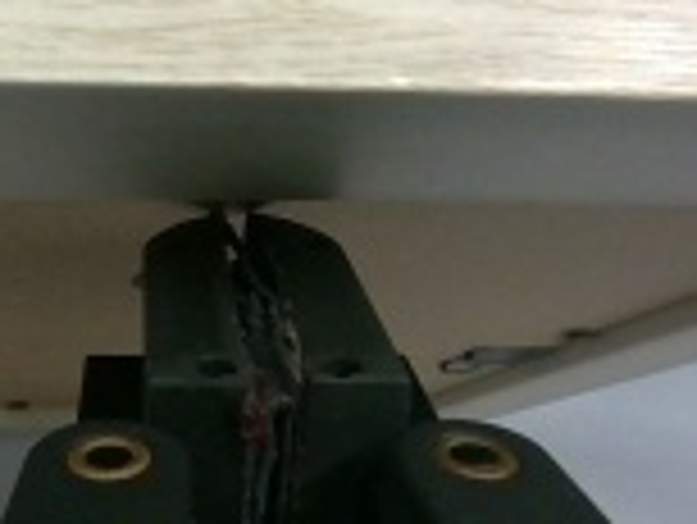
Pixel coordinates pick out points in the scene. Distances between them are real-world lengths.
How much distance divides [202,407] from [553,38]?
40 millimetres

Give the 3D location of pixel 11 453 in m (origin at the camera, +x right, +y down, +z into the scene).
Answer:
(-0.084, 0.048, 0.237)

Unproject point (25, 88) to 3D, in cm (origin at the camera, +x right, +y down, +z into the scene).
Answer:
(-2.3, -1.2, 6.6)

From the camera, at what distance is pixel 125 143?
0.250ft

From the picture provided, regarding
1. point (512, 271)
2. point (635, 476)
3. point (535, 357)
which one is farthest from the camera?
point (635, 476)

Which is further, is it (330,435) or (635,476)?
(635,476)

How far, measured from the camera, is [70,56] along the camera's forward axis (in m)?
0.07

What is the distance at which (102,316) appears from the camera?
17.8 cm

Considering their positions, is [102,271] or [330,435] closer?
[330,435]

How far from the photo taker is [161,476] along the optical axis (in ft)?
0.22

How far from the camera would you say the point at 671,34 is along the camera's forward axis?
0.09 meters

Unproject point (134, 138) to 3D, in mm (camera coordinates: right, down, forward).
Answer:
(-17, -10, 76)

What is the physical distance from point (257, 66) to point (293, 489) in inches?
1.35

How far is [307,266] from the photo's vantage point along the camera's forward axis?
0.10m

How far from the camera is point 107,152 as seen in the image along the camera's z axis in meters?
0.08

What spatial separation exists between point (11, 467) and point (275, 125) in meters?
0.18

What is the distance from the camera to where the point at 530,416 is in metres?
0.29

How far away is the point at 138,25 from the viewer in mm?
70

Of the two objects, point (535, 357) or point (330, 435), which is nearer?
point (330, 435)

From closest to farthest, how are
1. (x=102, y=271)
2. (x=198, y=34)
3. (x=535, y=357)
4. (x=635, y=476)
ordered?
1. (x=198, y=34)
2. (x=102, y=271)
3. (x=535, y=357)
4. (x=635, y=476)

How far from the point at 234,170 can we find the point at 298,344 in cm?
1.6

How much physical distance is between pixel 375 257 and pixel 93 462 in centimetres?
9.5
